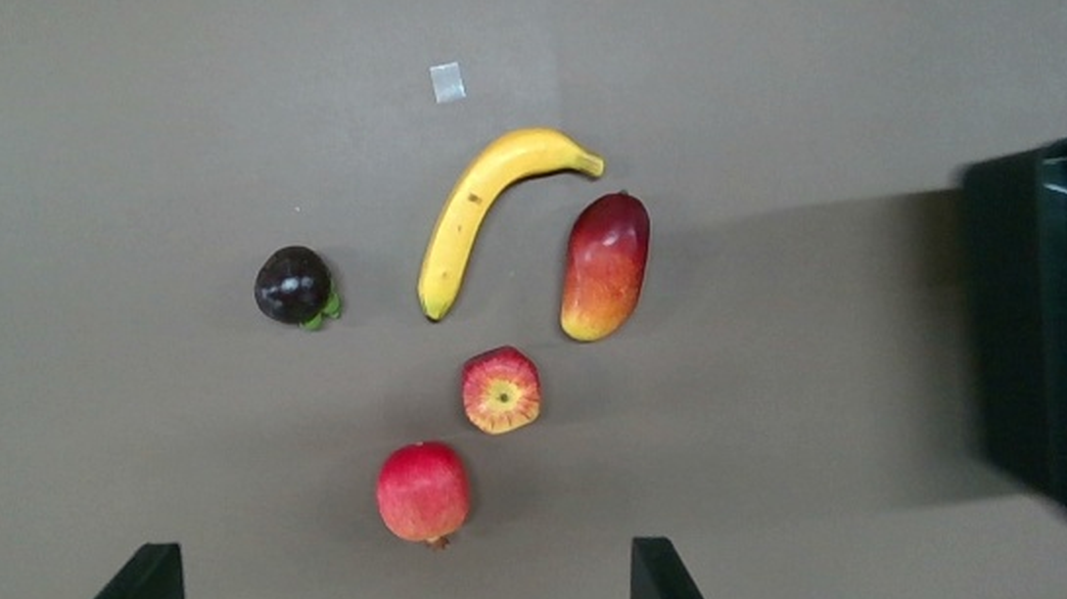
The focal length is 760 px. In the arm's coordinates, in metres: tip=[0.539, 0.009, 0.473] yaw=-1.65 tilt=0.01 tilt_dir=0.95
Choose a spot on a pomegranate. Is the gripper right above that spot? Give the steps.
Pomegranate: pixel (421, 486)
Where the gripper would land: (454, 301)
Offset right in the picture ≈ -0.028 m
Offset up in the picture ≈ -0.142 m
Picture right, in the arm's axes = (cos(yaw), sin(yaw)) = (cos(-1.65), sin(-1.65)) = (-0.079, -0.997)
Picture up, in the arm's axes = (-sin(yaw), cos(yaw)) = (0.997, -0.079)
Move = offset right × picture right + offset up × picture up = -0.028 × (-0.079, -0.997) + (-0.142) × (0.997, -0.079) = (-0.139, 0.039) m
Goal = tip + move = (0.539, 0.009) + (-0.139, 0.039) = (0.400, 0.048) m
Length of the move = √((-0.139)² + 0.039²) = 0.144 m
Lined up (within 0.02 m)? 0.144 ≥ 0.02, so no
